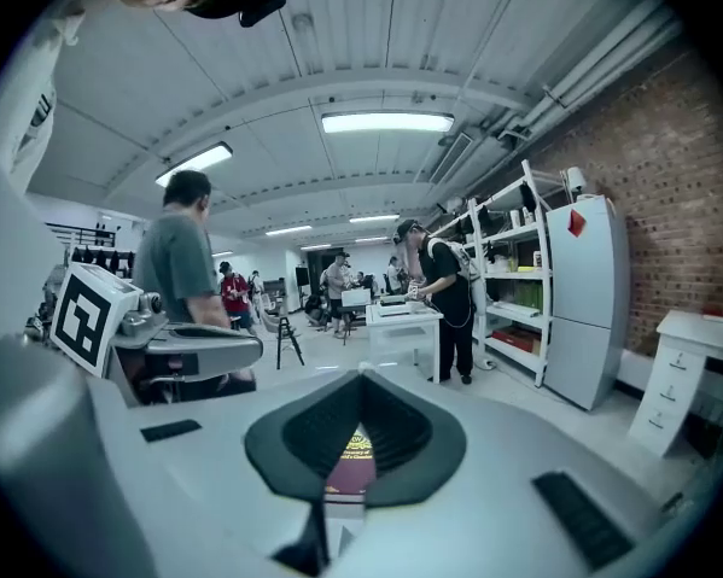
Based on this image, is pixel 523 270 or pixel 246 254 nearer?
pixel 523 270

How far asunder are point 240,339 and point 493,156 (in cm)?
301.5

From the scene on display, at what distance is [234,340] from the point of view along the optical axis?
0.494 feet

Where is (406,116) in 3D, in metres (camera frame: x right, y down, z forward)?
(0.389, -1.504, 1.195)

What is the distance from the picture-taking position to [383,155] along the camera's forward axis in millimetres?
2319

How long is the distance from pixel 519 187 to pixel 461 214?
140.2cm

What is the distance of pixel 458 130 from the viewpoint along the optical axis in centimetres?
162.9

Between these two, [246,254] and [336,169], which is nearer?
[336,169]

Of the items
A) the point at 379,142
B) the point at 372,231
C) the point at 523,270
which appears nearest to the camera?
the point at 523,270

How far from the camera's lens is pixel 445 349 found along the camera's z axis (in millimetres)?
1628

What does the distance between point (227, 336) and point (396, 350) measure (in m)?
1.366

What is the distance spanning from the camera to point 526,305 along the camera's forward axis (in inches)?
61.36

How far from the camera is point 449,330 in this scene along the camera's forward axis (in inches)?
62.47

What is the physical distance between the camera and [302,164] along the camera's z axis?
2.367 m

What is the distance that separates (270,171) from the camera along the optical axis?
2.387 metres

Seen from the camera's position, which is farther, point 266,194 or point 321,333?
point 321,333

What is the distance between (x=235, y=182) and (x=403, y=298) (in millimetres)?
3214

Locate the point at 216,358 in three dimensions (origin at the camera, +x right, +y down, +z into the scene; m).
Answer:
(-0.128, 0.063, 0.131)

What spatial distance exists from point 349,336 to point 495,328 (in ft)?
8.137

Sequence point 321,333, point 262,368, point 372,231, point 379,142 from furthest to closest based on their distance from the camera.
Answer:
point 372,231 > point 321,333 > point 262,368 > point 379,142

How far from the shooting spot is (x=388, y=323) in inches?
53.18

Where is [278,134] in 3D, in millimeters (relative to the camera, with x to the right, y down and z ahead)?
(-990, -1818, 1640)

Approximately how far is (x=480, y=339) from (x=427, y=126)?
2509mm
